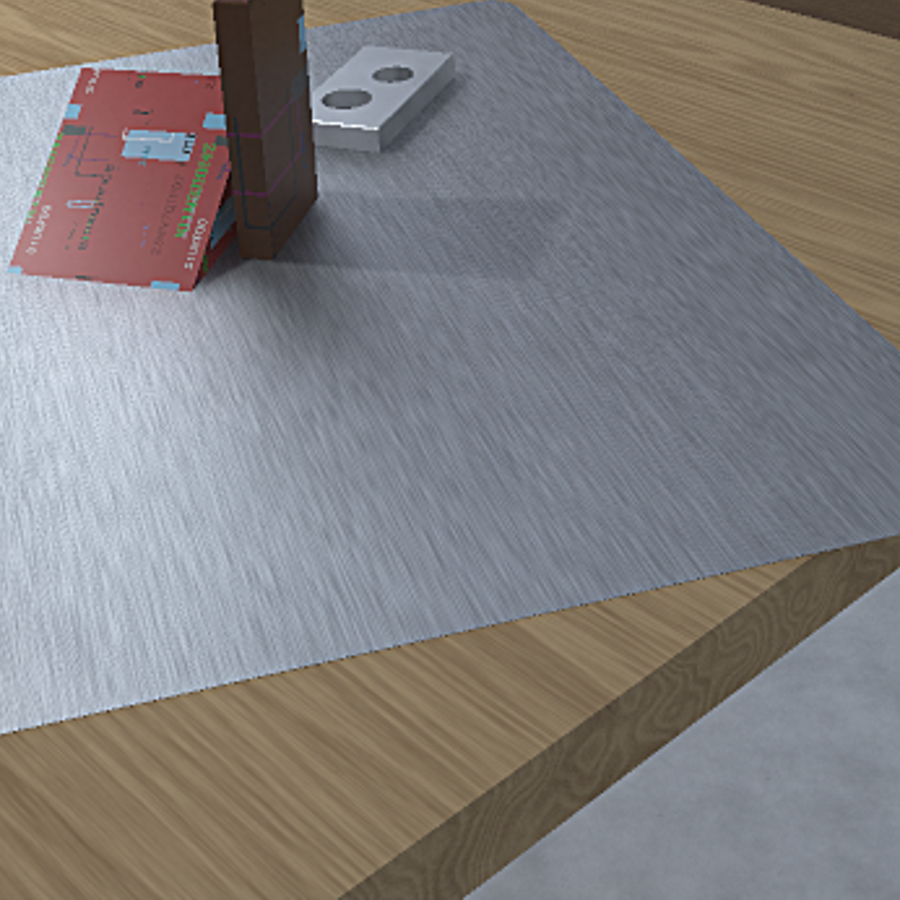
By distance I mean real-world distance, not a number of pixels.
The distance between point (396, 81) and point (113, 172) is 173 millimeters.
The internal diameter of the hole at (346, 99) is 23 millimeters.
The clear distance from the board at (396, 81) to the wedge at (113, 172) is 50 millimeters.
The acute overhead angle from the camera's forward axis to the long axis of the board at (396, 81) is 22 deg.
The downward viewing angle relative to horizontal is 34 deg.
